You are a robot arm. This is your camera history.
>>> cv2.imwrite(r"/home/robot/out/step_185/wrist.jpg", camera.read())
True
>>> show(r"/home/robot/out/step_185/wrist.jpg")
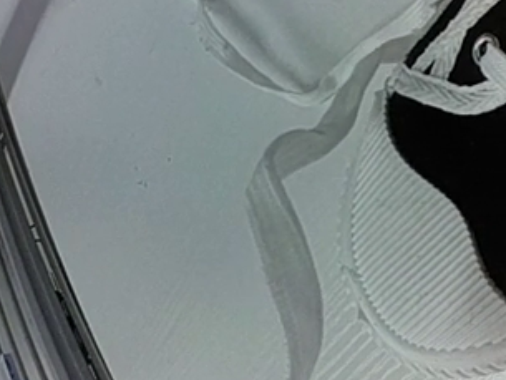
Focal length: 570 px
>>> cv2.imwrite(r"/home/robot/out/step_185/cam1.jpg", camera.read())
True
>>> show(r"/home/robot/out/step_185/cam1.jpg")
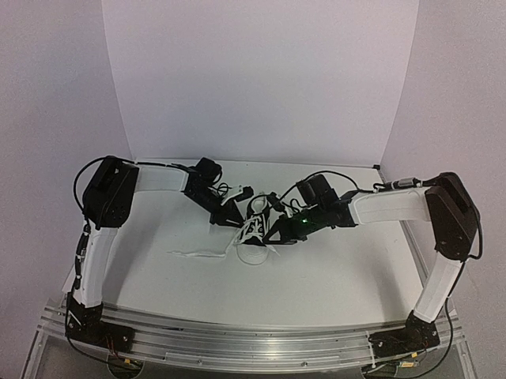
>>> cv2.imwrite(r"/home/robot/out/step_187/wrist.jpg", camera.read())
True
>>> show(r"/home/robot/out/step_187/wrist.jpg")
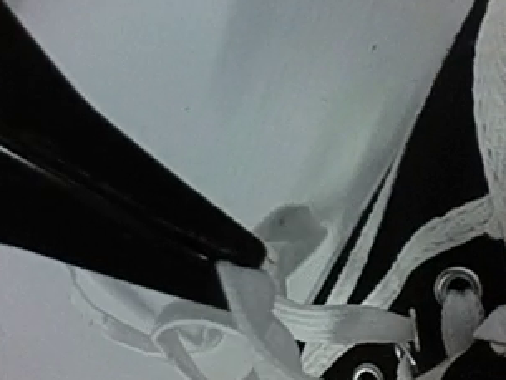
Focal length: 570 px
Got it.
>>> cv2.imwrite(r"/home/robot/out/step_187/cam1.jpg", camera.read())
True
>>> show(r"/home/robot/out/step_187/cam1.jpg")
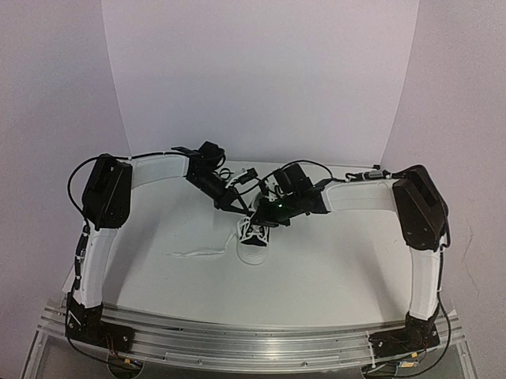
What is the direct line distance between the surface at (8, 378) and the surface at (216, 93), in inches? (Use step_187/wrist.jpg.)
~9.5 inches

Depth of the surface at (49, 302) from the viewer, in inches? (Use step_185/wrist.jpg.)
Depth: 15.0 inches.

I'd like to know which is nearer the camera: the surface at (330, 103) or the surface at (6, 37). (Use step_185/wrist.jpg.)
Pretty sure it's the surface at (330, 103).

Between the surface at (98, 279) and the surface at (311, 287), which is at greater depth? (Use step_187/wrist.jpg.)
Farther: the surface at (98, 279)

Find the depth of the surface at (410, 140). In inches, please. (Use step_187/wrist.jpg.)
The surface at (410, 140) sits about 4.4 inches away.

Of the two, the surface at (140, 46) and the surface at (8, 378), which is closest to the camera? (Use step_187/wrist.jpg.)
The surface at (140, 46).

